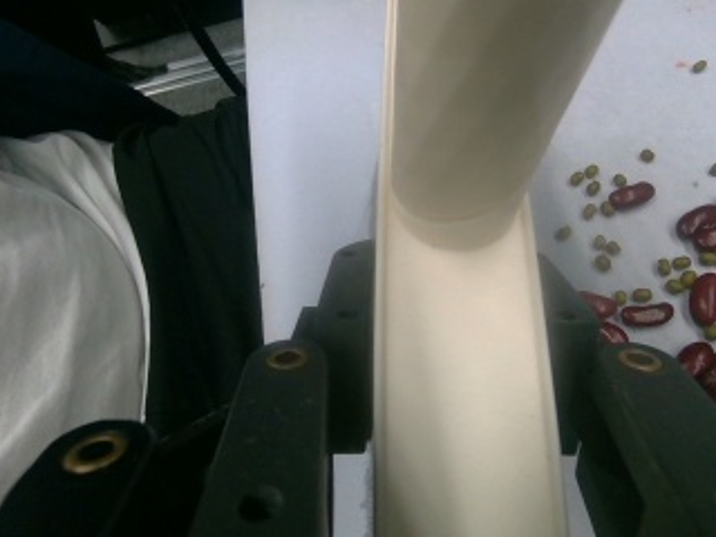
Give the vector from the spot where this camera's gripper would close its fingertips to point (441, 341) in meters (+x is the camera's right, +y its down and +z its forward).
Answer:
(-0.004, 0.003, -0.033)

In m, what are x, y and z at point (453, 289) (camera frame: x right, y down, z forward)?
(0.016, 0.004, 0.083)

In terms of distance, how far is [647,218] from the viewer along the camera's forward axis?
16.0cm

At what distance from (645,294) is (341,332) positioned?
0.116 metres

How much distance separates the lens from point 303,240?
18.8cm

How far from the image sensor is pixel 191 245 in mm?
236

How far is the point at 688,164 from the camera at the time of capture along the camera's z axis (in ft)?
0.545

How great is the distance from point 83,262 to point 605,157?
0.219m

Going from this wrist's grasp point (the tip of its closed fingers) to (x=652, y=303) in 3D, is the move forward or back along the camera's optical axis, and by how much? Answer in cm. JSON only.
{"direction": "forward", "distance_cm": 3.6}

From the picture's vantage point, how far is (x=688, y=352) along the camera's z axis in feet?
0.446

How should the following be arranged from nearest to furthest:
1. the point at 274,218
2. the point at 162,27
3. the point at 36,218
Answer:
the point at 274,218
the point at 36,218
the point at 162,27

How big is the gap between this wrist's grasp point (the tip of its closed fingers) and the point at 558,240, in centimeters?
7.6

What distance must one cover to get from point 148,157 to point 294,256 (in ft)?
0.441

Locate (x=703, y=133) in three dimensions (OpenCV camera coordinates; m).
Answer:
(0.129, -0.051, 0.170)

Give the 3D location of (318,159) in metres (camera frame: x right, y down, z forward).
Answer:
(-0.016, -0.045, 0.204)

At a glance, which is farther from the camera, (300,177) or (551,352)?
(300,177)

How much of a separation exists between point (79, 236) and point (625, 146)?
0.768 feet

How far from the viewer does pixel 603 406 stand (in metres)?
0.066

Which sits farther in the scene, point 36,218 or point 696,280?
point 36,218

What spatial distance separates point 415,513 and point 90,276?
19.6cm

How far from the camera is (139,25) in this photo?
142.5 centimetres

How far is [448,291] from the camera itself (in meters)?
0.083

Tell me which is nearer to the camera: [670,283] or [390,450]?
[390,450]

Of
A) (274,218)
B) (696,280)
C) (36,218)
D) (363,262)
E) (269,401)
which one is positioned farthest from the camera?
(36,218)

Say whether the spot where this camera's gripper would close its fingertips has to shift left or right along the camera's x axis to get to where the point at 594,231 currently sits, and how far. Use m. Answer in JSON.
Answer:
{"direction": "right", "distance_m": 0.064}

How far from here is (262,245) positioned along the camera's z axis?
0.628 feet

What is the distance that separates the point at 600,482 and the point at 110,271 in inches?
8.44
